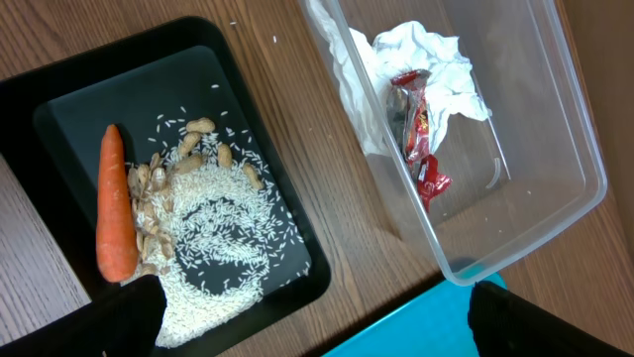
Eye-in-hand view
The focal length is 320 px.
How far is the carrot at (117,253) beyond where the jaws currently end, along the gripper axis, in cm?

14.3

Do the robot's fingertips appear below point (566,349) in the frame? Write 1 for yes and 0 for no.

0

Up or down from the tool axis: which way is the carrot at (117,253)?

down

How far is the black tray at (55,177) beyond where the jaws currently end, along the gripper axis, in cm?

17.8

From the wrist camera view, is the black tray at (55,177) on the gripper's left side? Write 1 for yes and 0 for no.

1

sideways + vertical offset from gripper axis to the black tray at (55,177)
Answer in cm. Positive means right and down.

(-22.8, 4.7)

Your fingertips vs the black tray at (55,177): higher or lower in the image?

lower

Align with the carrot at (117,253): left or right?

left

